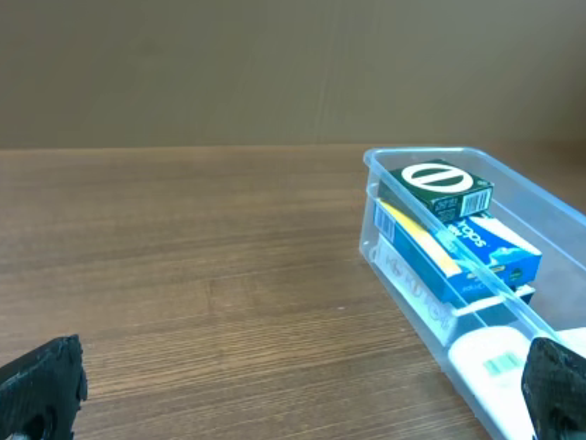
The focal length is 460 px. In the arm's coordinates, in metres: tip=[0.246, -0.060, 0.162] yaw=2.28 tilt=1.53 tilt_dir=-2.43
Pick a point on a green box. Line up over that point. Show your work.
Green box: pixel (454, 192)
Spot straight below the gripper: below the image
Offset right in the image ~ 0.121 m
Offset up in the image ~ 0.243 m
Image right, in the arm's axes = (cos(yaw), sin(yaw)) = (cos(2.28), sin(2.28)) = (-0.651, 0.759)
Image up, in the arm's axes = (-sin(yaw), cos(yaw)) = (-0.759, -0.651)
Move = offset right * image right + offset up * image up = 0.121 * (-0.651, 0.759) + 0.243 * (-0.759, -0.651) = (-0.263, -0.066) m
Goal = tip + move = (0.246, -0.060) + (-0.263, -0.066) = (-0.017, -0.126) m
Length of the move = sqrt((-0.263)**2 + (-0.066)**2) = 0.271 m
Lined up already (within 0.02 m)? 0.271 >= 0.02, so no
